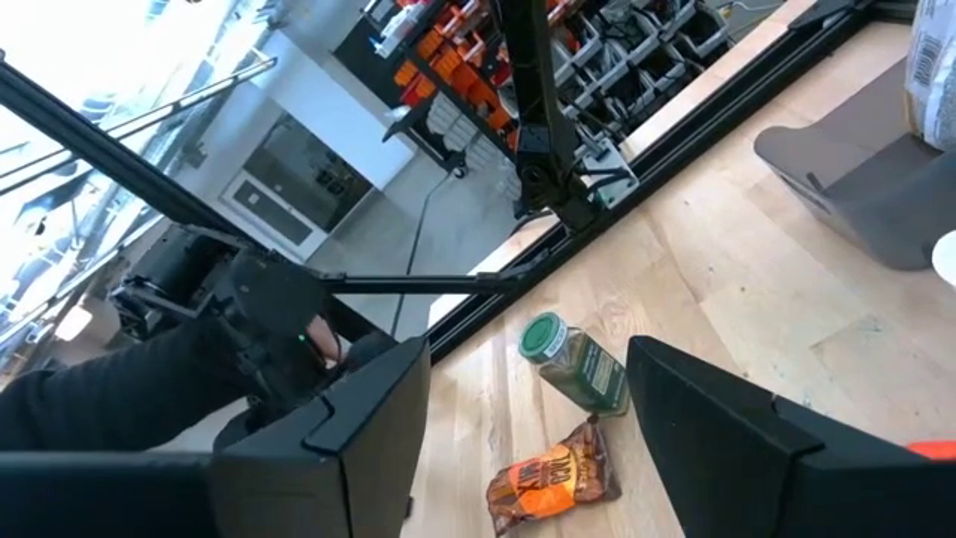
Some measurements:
How far ahead along the tool axis is the orange ramen packet at <562, 478> from the TCP?

223 millimeters.

What is the current distance between the fingertips and the small jar at <578, 366>?

302 millimeters.

Which way and how far, horizontally and vertically, to line the fingers up with the orange ramen packet at <562, 478>?

Right: 58 millimeters, down: 250 millimeters.

